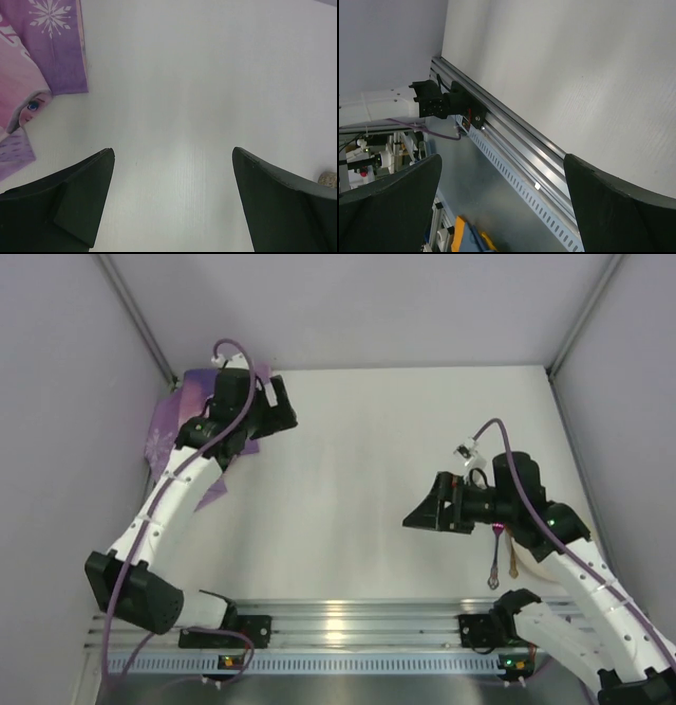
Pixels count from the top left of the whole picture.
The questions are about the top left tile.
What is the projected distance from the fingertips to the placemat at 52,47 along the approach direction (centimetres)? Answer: 24.7 centimetres
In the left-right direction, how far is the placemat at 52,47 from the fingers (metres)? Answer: Left by 0.208 metres
